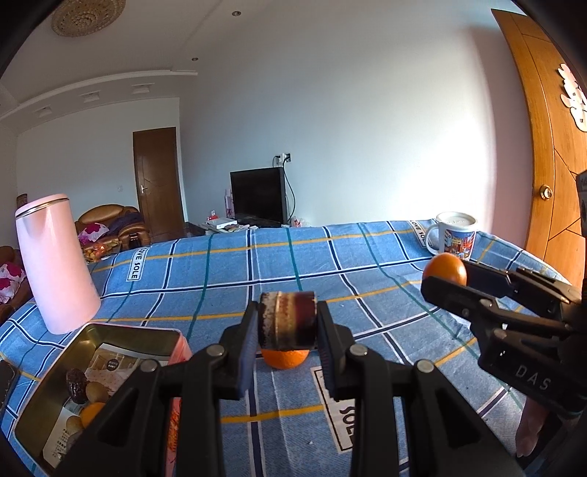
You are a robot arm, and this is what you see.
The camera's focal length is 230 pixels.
Prompt: distance the small orange @ (285, 359) and the dark brown fruit slice @ (287, 319)
A: 3.7 cm B: 6.2 cm C: 10.4 cm
Response: C

Prompt: distance pixel (347, 255) and the open metal tin @ (120, 330)
A: 37.9 cm B: 17.5 cm C: 8.1 cm D: 82.2 cm
Response: A

Prompt: distance the blue checked cloth @ (226, 279) and the painted mug @ (454, 235)
A: 43.0 cm B: 62.9 cm
Response: A

Prompt: distance pixel (299, 238) and pixel (393, 183)
A: 32.0 cm B: 18.3 cm C: 55.9 cm D: 97.5 cm
Response: D

Prompt: distance pixel (312, 119) and pixel (320, 107)
A: 7.7 cm B: 11.1 cm
Response: B

